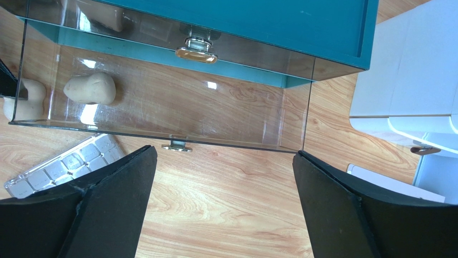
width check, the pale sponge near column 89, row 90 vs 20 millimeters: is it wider Yes
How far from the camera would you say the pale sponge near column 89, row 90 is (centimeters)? 26.3 centimeters
